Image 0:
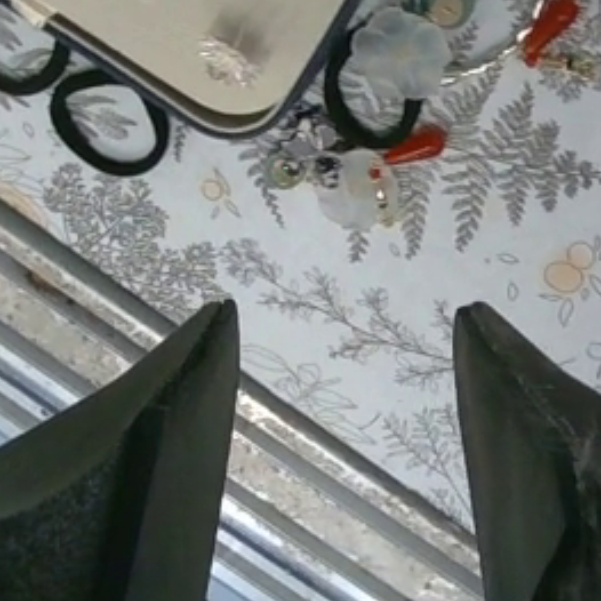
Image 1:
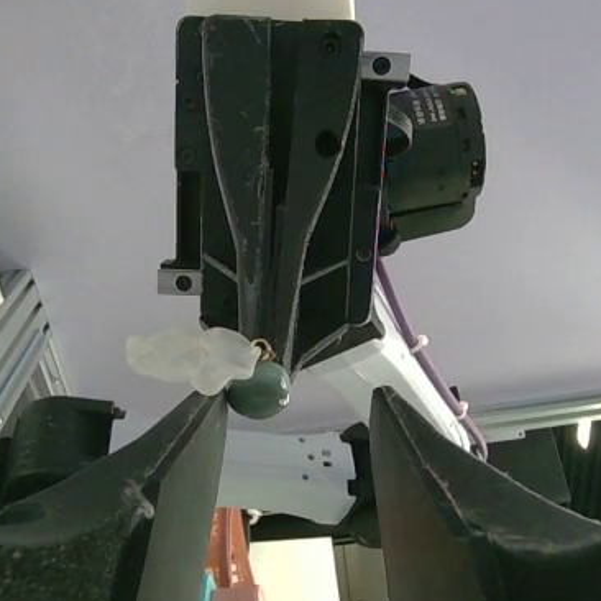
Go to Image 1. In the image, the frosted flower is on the left.
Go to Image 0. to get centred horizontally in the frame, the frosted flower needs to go left.
